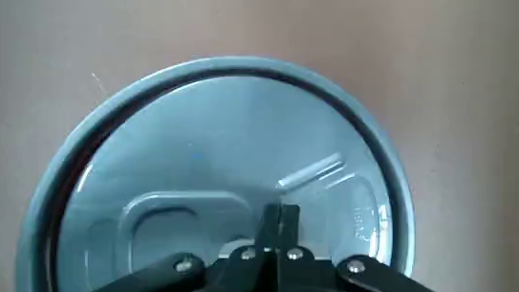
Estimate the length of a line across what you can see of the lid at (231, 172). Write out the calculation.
Actual size ≈ 14.9 cm
Opposite edges: (38, 189), (394, 158)
Apparent size = √((394 - 38)² + (189 - 158)²) = 357 px
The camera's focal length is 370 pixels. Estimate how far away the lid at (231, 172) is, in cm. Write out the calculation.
Depth = focal length · actual size / apparent size = 370 · 14.9 / 357 = 15.4 cm
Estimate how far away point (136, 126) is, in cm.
15.4
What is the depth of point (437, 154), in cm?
42.1
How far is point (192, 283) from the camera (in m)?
0.101
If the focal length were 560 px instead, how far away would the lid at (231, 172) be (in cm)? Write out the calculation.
Depth = focal length · actual size / apparent size = 560 · 14.9 / 357 = 23.4 cm
